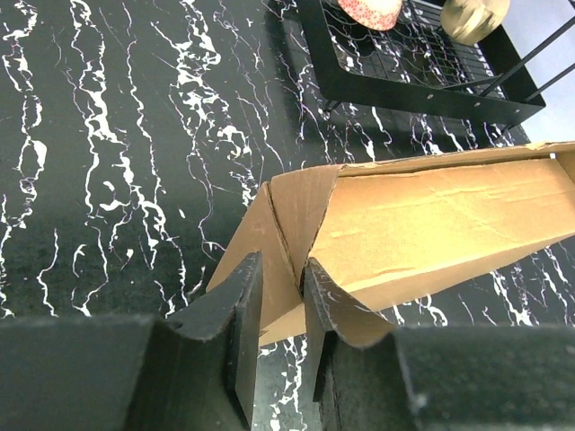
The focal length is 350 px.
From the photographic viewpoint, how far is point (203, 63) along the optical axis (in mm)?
423

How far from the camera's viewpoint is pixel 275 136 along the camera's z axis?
0.418 m

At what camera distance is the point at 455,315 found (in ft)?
1.346

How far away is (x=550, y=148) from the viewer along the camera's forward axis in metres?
0.258

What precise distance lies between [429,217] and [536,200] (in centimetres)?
10.1

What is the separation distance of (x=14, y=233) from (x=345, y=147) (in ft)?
1.173

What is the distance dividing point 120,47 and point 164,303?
29.0 centimetres

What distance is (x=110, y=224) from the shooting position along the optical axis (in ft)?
1.006

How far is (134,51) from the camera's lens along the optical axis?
1.285ft

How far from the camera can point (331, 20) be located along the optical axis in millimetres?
560

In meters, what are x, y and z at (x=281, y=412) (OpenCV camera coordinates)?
(-0.006, 0.165, 0.296)

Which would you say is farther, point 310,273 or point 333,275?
point 333,275

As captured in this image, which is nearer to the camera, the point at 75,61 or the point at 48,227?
the point at 48,227

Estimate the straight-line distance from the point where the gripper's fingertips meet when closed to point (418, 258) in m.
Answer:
0.080

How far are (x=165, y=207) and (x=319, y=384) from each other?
27.2cm

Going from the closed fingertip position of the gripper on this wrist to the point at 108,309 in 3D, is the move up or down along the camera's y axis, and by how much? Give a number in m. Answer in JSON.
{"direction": "down", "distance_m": 0.053}

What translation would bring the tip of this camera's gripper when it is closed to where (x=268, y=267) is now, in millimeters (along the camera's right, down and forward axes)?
(-8, 4, 18)

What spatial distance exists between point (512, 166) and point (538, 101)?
1.434 feet

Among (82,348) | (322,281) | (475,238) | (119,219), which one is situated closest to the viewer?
(82,348)

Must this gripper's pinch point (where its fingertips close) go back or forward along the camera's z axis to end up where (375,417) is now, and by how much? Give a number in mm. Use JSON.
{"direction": "back", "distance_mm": 98}

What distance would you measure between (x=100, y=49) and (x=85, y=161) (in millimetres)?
143

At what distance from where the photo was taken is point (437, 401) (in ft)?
0.104

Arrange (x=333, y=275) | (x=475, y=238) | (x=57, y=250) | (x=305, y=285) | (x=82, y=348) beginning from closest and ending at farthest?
(x=82, y=348) < (x=305, y=285) < (x=333, y=275) < (x=475, y=238) < (x=57, y=250)

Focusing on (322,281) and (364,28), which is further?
(364,28)

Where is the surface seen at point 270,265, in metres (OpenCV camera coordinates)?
(-0.008, 0.022, 0.166)

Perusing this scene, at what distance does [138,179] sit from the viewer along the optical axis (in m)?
0.333

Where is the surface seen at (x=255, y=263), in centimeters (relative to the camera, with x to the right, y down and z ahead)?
(-1.3, 1.7, 13.3)
